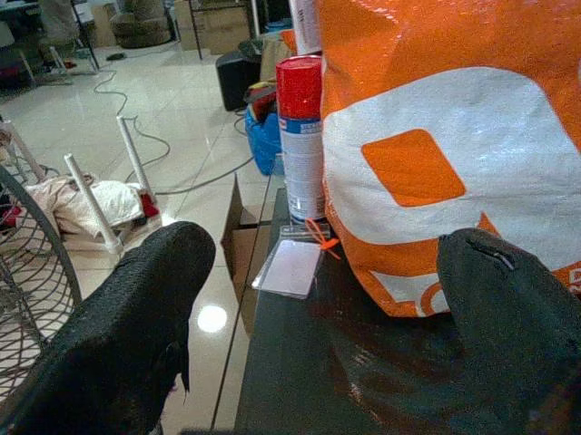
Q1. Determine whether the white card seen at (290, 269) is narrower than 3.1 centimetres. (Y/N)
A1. N

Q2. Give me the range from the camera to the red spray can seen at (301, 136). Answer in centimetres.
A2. Around 38.0 centimetres.

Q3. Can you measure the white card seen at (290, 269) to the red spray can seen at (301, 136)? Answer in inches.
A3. About 5.6 inches apart.

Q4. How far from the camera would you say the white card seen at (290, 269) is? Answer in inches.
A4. 15.6 inches, roughly.

